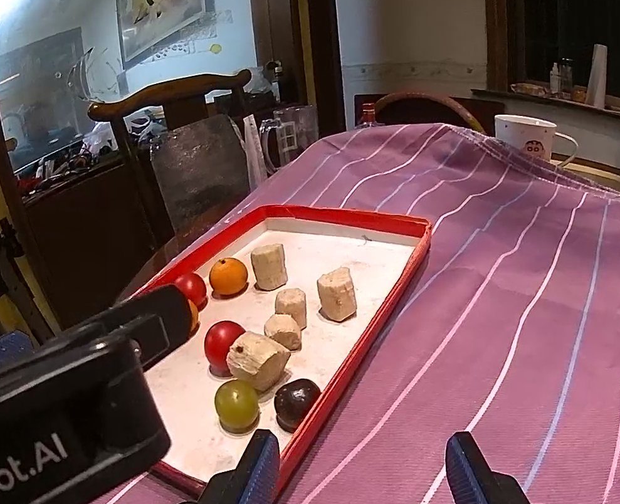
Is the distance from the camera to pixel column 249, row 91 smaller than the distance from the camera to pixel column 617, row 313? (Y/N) N
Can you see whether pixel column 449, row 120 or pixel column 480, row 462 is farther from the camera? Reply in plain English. I'd go with pixel column 449, row 120.
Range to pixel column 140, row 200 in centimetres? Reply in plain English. Estimated at 75.1 cm.
